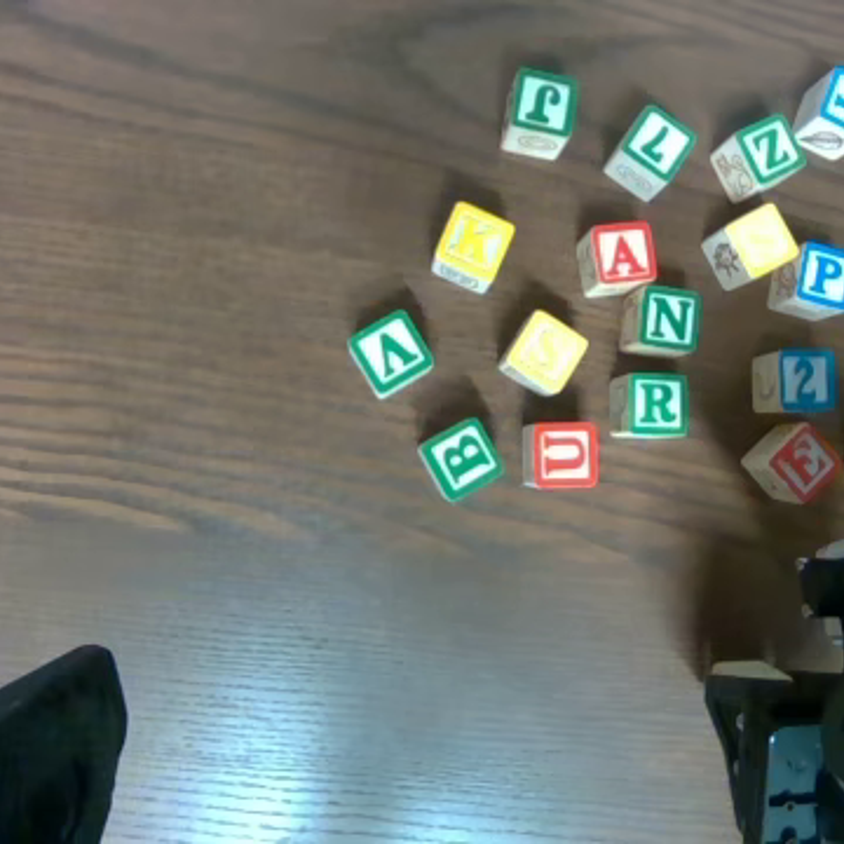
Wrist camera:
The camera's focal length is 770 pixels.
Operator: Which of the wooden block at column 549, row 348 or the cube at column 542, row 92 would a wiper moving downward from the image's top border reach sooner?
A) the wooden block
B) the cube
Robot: B
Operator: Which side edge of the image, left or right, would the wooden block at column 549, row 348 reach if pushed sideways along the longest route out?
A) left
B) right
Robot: A
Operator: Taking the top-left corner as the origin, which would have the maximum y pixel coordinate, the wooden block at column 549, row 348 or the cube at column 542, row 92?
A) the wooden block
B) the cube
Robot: A
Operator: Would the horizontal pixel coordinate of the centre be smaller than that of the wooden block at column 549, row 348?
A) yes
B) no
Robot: A
